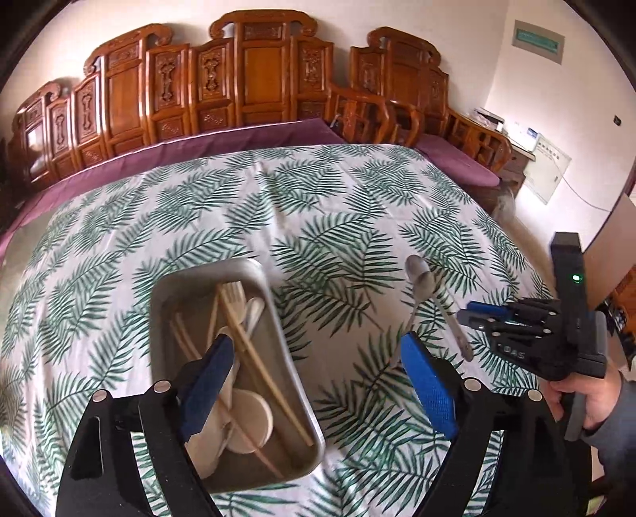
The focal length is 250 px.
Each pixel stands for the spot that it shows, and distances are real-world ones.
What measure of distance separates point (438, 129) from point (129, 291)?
173.3 centimetres

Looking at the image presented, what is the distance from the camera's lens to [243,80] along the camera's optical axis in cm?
84.9

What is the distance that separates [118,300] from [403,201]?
51.3 cm

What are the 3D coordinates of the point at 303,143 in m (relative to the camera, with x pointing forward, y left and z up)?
(0.850, 0.054, 0.488)

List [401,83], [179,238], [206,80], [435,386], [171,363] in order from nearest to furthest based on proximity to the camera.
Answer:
1. [435,386]
2. [171,363]
3. [179,238]
4. [206,80]
5. [401,83]

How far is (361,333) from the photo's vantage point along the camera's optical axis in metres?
0.263

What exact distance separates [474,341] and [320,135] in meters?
0.960

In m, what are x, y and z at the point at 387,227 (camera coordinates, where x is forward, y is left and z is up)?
(0.389, -0.116, 0.072)

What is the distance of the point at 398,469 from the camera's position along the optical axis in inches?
6.53

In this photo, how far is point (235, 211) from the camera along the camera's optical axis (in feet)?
1.236

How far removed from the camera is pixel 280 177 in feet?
1.502

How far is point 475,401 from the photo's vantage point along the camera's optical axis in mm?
63

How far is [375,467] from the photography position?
16.8cm

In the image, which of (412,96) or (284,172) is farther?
(412,96)

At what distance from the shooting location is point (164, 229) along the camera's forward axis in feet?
1.107

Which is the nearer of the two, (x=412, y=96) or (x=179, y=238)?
(x=179, y=238)

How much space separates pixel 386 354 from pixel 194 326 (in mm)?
212
